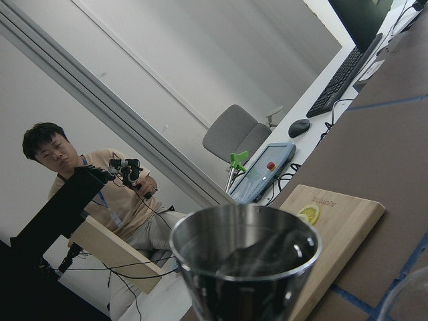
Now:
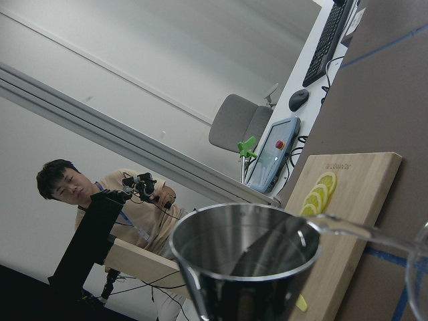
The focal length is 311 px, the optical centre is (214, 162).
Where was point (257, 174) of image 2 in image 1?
[242, 188]
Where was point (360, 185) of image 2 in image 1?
[341, 225]
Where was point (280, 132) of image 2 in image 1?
[274, 154]
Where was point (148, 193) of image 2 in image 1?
[131, 179]
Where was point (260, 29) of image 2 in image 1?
[278, 50]
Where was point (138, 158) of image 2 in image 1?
[136, 145]
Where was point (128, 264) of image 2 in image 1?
[94, 244]
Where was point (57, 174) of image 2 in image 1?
[45, 136]
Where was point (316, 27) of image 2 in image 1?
[332, 64]
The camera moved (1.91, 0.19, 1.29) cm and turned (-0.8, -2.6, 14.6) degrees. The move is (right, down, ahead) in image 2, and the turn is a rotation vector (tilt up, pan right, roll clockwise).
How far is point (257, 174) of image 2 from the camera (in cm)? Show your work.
Match in image 1: (242, 188)
Lens distortion: small
Corrected for the turn = (242, 188) rotated by (0.8, 2.6, -14.6) degrees = (261, 174)
Parallax in x = 261 − 257 = 4 px, too small to triangulate
Depth by eye ≈ 118.3 cm
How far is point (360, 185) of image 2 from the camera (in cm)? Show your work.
Match in image 1: (341, 225)
Lens distortion: small
Corrected for the turn = (341, 225) rotated by (0.8, 2.6, -14.6) degrees = (369, 185)
Parallax in x = 369 − 360 = 9 px, too small to triangulate
Depth by eye ≈ 47.1 cm
